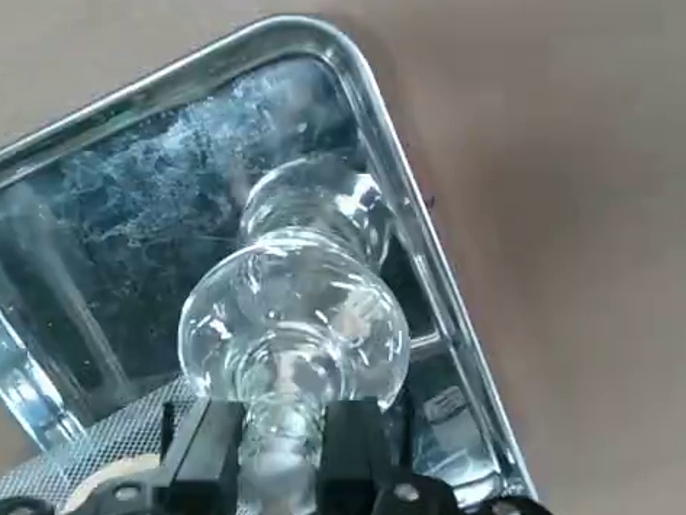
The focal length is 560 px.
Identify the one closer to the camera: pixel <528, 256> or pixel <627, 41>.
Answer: Of pixel <528, 256> and pixel <627, 41>, the shallower in depth is pixel <627, 41>.
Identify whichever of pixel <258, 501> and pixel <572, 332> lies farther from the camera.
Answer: Between pixel <258, 501> and pixel <572, 332>, the greater distance from the camera belongs to pixel <572, 332>.
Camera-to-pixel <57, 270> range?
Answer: The camera's distance to pixel <57, 270> comes out to 24 cm.
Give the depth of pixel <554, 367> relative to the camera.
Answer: Pixel <554, 367> lies at roughly 26 cm from the camera.
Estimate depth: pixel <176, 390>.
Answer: Pixel <176, 390> is at a depth of 26 cm.
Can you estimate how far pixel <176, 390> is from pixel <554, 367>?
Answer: Pixel <554, 367> and pixel <176, 390> are 17 cm apart.
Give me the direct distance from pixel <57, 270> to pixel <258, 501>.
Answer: The estimated distance from pixel <258, 501> to pixel <57, 270> is 17 cm.
